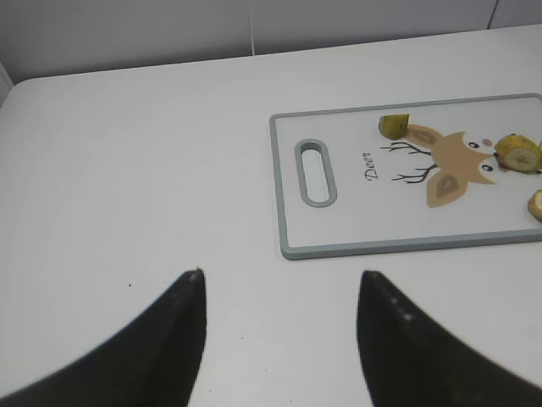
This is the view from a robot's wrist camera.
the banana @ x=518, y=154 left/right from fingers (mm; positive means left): -262
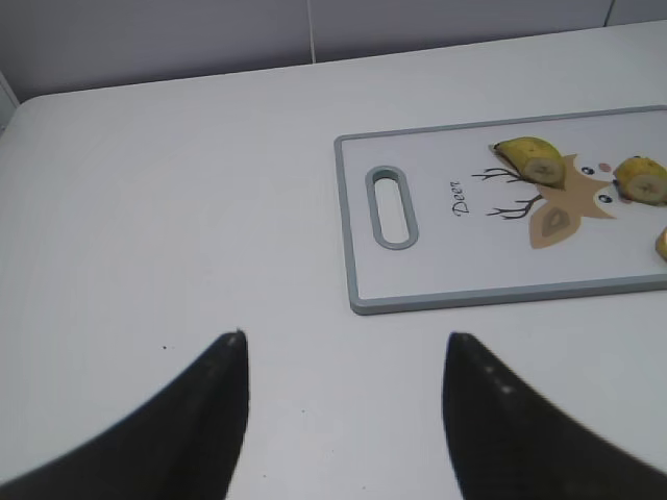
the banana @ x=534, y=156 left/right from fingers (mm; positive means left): -180
